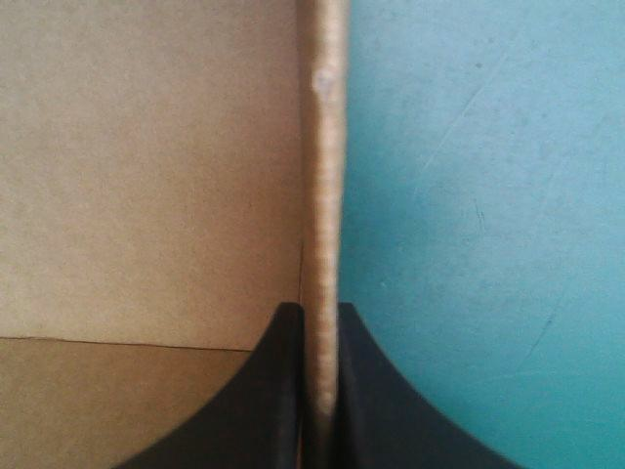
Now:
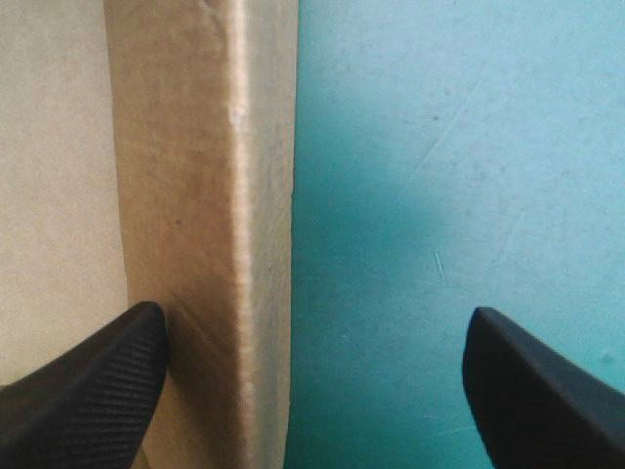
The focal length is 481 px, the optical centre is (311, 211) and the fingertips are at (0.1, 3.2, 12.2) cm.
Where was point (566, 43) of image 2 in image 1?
out of view
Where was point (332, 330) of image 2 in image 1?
[373, 278]
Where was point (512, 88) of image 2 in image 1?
[554, 34]
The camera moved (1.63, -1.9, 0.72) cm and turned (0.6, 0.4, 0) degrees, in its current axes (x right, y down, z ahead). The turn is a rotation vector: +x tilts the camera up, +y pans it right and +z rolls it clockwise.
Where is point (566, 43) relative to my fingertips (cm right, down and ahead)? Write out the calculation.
Match in image 1: out of view, so can't triangulate
Estimated depth: about 16.9 cm
Right of the camera = (x - centre x) * depth / focal length = (566 - 311) * 16.9 / 481 = 9.0 cm
Down from the camera = (y - centre y) * depth / focal length = (43 - 211) * 16.9 / 481 = -5.9 cm
From the fingertips = (right, down, depth) - fingertips = (9.0, -5.9, 16.9) - (0.1, 3.2, 12.2) = (8.9, -9.1, 4.7) cm
Would closing now pinch that exact spot? no
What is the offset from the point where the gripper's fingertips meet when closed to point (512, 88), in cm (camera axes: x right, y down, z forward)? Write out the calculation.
Match in image 1: (554, 34)
Lens distortion: small
With the camera's turn undone = (554, 34) rotated by (-0.6, -0.4, 0) degrees = (549, 40)
Shift in y = 40 - 88 = -48 px
Pixels from centre = 40 - 211 = -171 px
Depth = (focal length * move down - pixels from centre * move ahead) / shift = (481 * (-1.9) - (-171) * 0.72) / (-48) = (-913.9 - (-123.12)) / (-48) = -790.78 / (-48) = 16.5 cm
Right of the camera = (x - centre x) * depth / focal length = (512 - 311) * 16.5 / 481 = 6.9 cm
Down from the camera = (y - centre y) * depth / focal length = (88 - 211) * 16.5 / 481 = -4.2 cm
From the fingertips = (right, down, depth) - fingertips = (6.9, -4.2, 16.5) - (0.1, 3.2, 12.2) = (6.8, -7.4, 4.3) cm
Would closing now pinch that exact spot? no
